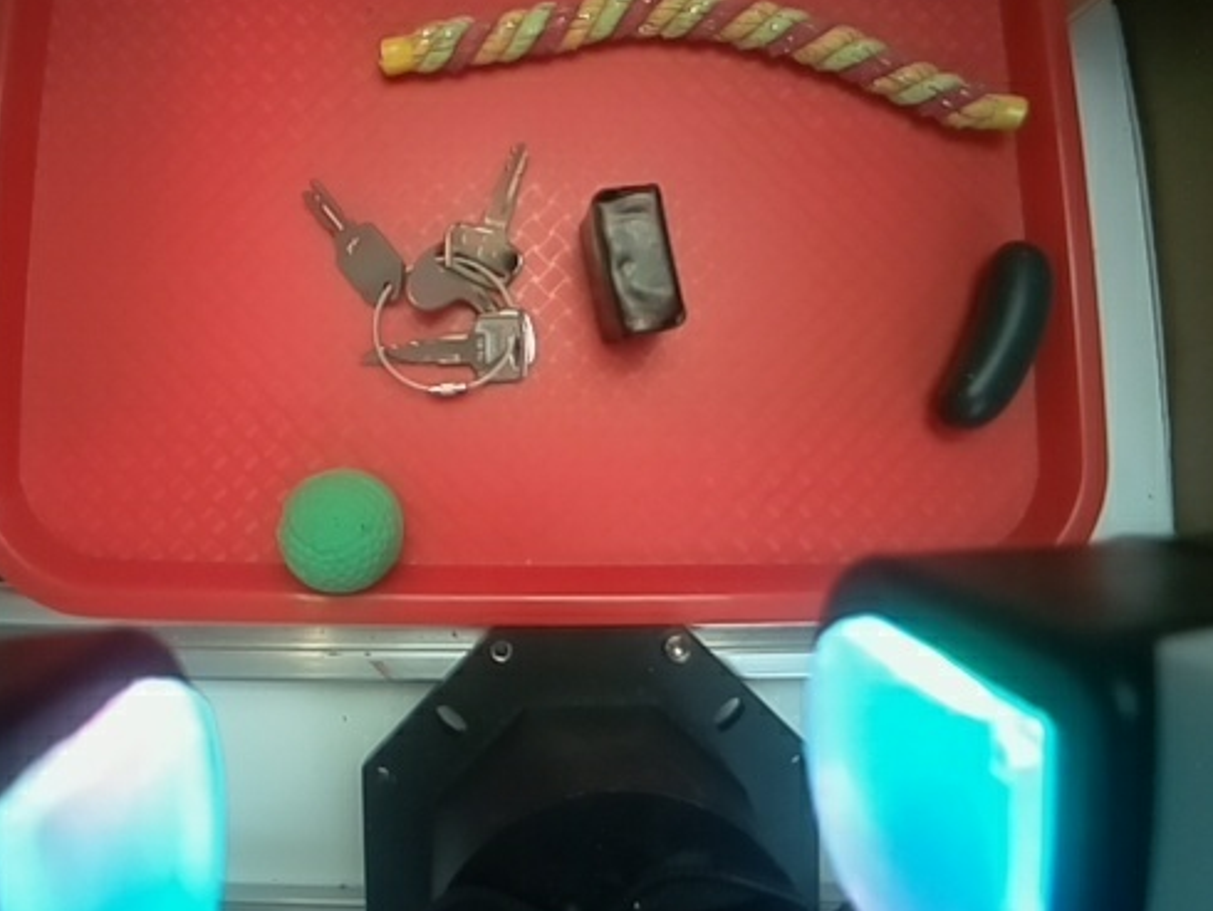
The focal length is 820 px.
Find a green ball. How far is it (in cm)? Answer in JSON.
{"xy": [340, 528], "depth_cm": 27.2}
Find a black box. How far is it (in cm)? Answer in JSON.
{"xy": [637, 256], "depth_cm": 26.3}
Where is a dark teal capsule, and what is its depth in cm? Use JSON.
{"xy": [996, 335], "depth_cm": 28.5}
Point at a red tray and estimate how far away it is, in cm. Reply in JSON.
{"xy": [169, 85], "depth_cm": 30.8}
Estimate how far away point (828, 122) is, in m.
0.308
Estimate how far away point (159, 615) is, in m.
0.283
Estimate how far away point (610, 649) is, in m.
0.277
